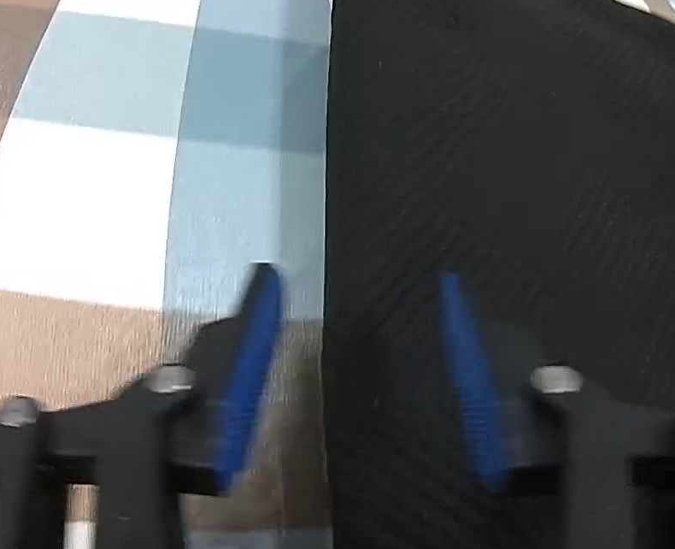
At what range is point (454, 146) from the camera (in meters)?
0.163

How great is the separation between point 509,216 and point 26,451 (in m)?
0.145

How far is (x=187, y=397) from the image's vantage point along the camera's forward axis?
0.275ft

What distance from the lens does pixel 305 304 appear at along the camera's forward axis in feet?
0.546

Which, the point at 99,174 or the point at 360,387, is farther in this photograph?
the point at 99,174

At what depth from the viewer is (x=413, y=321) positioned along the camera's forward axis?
14.1 centimetres

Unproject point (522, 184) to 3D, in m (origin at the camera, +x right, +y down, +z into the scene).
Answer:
(0.061, -0.028, 0.165)

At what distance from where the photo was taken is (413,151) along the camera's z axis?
159mm

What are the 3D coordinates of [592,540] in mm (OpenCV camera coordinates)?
(28, 33, 51)

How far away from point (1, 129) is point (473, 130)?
0.169m

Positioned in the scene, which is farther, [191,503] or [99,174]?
[99,174]

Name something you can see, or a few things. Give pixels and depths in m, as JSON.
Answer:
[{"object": "checked tablecloth", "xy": [36, 85], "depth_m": 0.168}, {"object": "black ribbed garment", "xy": [531, 154], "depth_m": 0.171}]

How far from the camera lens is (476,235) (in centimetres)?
15.5

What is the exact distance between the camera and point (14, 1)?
7.12 inches

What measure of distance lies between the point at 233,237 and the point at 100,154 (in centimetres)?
5.6

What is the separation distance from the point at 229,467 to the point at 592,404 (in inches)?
2.22

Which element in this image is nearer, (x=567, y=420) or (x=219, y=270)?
(x=567, y=420)

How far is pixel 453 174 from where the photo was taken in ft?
0.522
